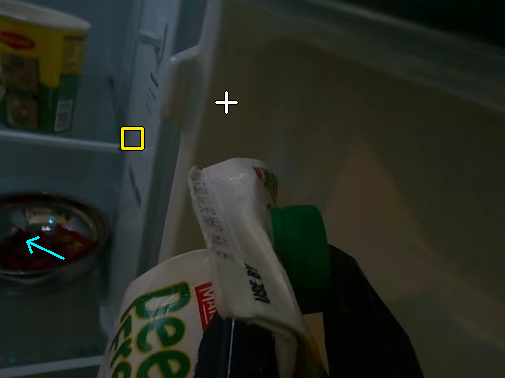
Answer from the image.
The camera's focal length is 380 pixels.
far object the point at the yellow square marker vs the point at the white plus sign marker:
the point at the yellow square marker
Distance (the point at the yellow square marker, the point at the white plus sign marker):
20.0cm
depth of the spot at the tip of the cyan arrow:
47.3cm
